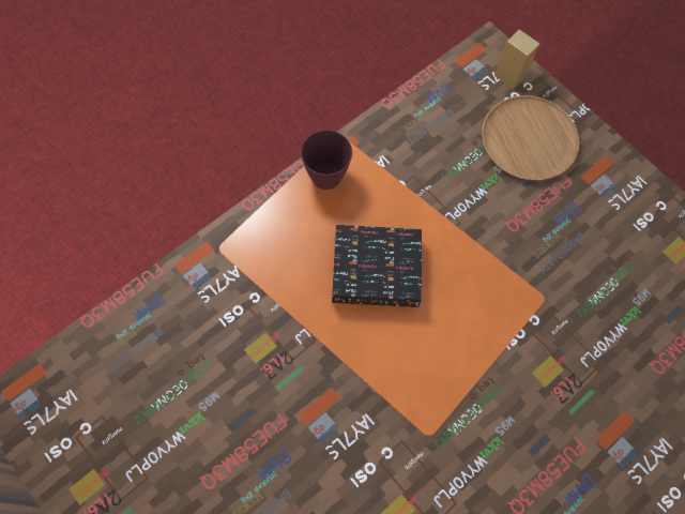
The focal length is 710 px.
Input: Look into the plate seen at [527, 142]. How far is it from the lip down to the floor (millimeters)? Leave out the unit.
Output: 9
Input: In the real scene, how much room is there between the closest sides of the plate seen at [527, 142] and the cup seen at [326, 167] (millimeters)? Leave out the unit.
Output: 225
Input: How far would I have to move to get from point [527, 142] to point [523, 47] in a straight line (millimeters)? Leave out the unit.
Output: 148
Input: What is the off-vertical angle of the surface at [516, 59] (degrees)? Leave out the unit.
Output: 0
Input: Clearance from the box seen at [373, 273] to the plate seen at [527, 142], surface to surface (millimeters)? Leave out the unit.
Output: 177
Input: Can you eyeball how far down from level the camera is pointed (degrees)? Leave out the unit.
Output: 68
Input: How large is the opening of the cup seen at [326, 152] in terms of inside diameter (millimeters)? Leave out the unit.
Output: 74
